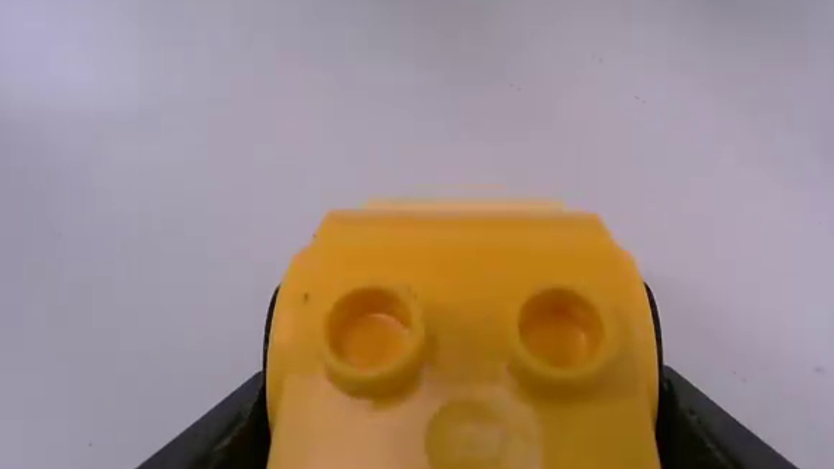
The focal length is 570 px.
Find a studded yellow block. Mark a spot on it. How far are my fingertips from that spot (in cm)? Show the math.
Where the fingertips would meet: at (466, 403), depth ≈ 9.5 cm
Studded yellow block: at (465, 356), depth ≈ 7.0 cm
Ahead = object depth - fingertip depth = 7.0 - 9.5 = -2.5 cm
Right of the fingertips ≈ 0.0 cm
Down from the fingertips ≈ -1.5 cm
Total distance = sqrt(ahead^2 + right^2 + down^2) = sqrt((-2.5)^2 + 0.0^2 + (-1.5)^2) = 2.9 cm
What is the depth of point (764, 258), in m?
0.121
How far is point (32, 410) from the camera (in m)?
0.104
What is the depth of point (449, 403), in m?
0.067
